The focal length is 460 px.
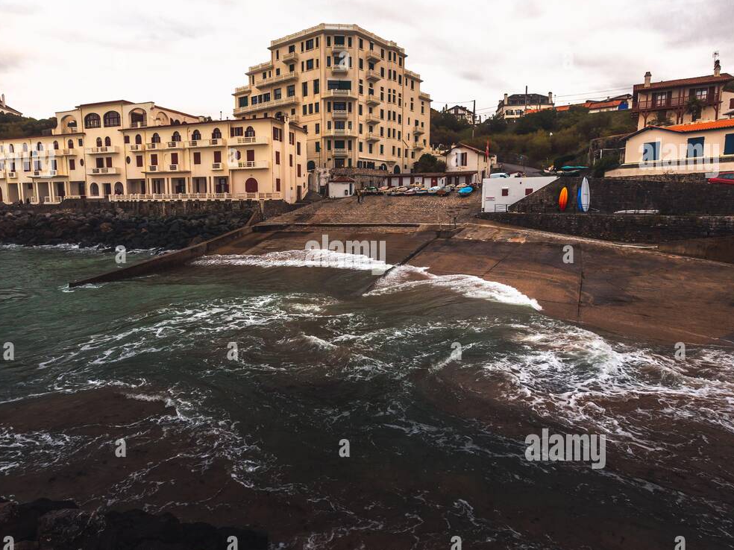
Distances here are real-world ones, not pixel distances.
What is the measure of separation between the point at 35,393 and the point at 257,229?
1103 inches

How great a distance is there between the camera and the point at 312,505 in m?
6.25

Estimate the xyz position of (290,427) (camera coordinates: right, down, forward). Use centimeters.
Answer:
(-143, 283, 843)

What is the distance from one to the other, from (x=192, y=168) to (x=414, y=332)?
42.5m

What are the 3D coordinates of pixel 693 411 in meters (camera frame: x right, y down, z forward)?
(6.09, 2.57, 8.90)

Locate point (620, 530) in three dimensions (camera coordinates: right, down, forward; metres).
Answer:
(3.16, 3.21, 5.85)

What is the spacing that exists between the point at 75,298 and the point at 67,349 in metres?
7.89

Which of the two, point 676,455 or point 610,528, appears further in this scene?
point 676,455

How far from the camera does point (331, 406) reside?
9213 millimetres

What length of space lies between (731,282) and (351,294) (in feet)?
47.7

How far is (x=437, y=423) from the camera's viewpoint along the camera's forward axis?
27.9 ft

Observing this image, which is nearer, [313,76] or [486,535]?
[486,535]

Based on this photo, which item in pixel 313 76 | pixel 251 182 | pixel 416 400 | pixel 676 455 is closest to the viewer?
pixel 676 455

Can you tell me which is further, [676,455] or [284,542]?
[676,455]

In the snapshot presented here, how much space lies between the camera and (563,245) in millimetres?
24968

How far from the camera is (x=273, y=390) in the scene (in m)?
9.93

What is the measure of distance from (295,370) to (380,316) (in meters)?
5.15

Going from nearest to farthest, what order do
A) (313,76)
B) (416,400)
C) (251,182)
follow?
(416,400) < (251,182) < (313,76)

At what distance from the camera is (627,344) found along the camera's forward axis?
12792 mm

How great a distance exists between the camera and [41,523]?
5.55 metres

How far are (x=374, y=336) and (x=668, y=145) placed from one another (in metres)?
31.6

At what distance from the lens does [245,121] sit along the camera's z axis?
46334 millimetres

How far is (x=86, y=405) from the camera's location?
362 inches
